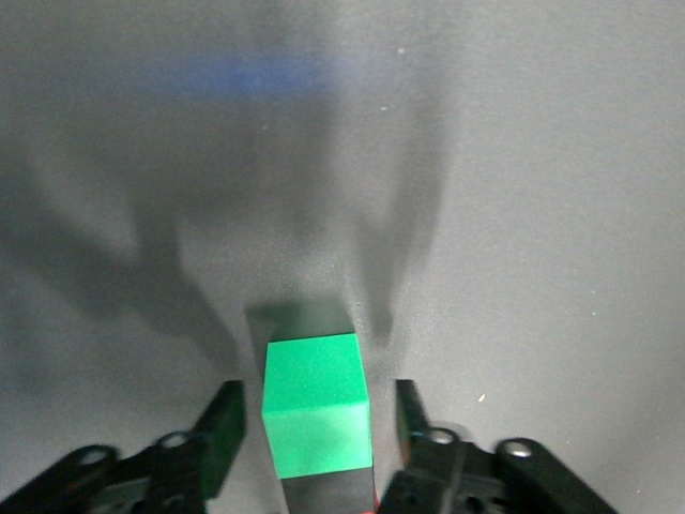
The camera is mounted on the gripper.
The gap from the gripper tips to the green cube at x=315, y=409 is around 3.4 cm.
